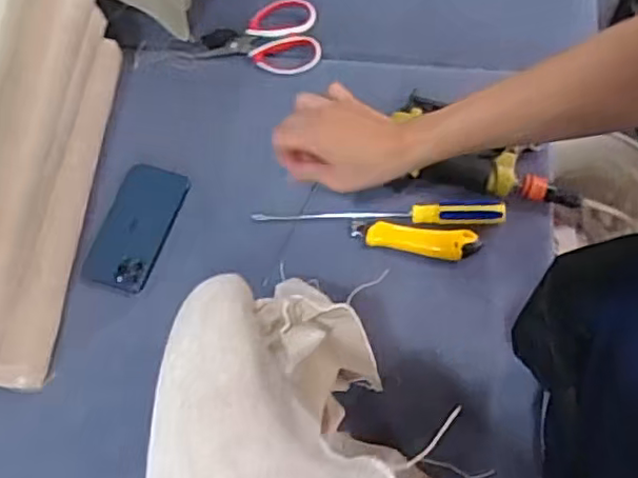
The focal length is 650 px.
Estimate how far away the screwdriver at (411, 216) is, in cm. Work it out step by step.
Edges: (253, 214), (505, 213)
True span across the line of sight ≈ 31.3 cm
Apparent span = √((505 - 253)² + (214 - 213)²) = 252 px
Distance from the camera = focal length × true span / apparent span = 650 × 31.3 / 252 = 80.7 cm
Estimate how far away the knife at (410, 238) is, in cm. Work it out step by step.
Edges: (355, 230), (480, 243)
True span across the line of sight ≈ 15.3 cm
Apparent span = √((480 - 355)² + (243 - 230)²) = 126 px
Distance from the camera = focal length × true span / apparent span = 650 × 15.3 / 126 = 78.9 cm
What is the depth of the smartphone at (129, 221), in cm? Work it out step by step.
Edges: (163, 168), (107, 287)
True span across the line of sight ≈ 16.3 cm
Apparent span = √((163 - 107)² + (287 - 168)²) = 132 px
Distance from the camera = focal length × true span / apparent span = 650 × 16.3 / 132 = 80.3 cm
